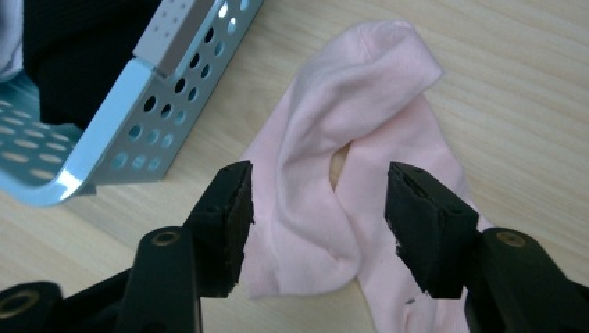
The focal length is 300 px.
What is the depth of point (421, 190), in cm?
8.1
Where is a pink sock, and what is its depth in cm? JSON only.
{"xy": [372, 68], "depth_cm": 15.6}
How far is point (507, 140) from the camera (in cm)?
17.2
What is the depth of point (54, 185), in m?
0.108
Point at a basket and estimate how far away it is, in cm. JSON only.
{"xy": [61, 151], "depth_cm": 15.5}
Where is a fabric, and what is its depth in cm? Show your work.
Position in the image: (321, 239)
Opposite edges: (356, 27), (356, 275)
Size in the image = 275 - 27 = 248 px
Real size ≈ 14.4 cm
Distance = focal length × real size / size in the image = 300 × 14.4 / 248 = 17.4 cm
